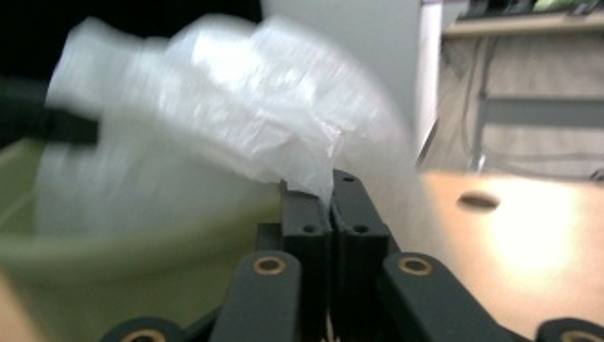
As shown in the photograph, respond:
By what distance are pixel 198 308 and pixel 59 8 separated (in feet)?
4.37

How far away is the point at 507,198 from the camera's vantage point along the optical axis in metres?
0.53

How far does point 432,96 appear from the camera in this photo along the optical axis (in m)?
2.34

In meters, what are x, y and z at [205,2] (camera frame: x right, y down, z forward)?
(-0.375, -0.655, 1.540)

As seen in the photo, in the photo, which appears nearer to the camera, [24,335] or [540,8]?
[24,335]

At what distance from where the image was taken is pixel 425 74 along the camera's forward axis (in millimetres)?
2028

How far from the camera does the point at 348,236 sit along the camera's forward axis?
0.08 meters

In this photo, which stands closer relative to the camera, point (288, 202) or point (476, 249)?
point (288, 202)

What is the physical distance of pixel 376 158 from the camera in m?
0.14

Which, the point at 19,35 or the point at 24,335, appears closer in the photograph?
the point at 24,335

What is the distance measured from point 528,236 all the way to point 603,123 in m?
1.62

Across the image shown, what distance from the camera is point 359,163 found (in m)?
0.14

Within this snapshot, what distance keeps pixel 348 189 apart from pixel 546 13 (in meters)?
1.78

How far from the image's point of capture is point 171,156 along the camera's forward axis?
161 millimetres

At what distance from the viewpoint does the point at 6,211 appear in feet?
0.72

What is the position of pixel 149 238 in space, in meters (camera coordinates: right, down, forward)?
(-0.051, 0.023, 0.131)

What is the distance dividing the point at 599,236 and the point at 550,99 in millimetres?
1536

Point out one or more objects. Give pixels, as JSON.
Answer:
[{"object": "bucket", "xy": [107, 242]}]
